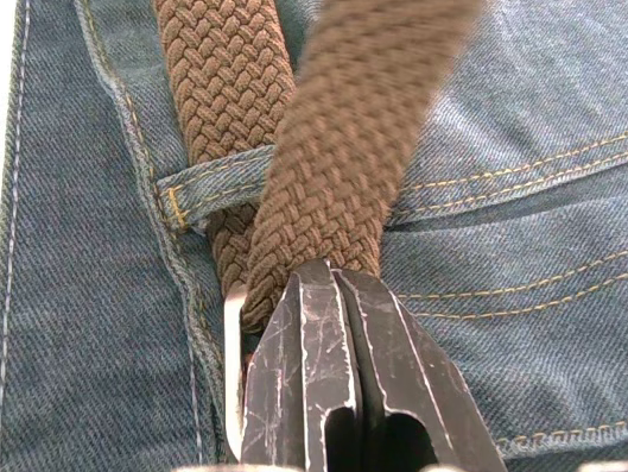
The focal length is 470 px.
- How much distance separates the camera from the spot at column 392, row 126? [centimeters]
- 9 centimeters.
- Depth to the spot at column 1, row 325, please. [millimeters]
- 95 millimeters.
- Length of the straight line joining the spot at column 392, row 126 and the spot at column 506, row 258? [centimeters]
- 5 centimeters.
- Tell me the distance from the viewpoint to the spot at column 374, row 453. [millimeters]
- 61 millimeters.
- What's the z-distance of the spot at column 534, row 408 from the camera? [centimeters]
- 10 centimeters.
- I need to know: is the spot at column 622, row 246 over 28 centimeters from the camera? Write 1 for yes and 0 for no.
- 0
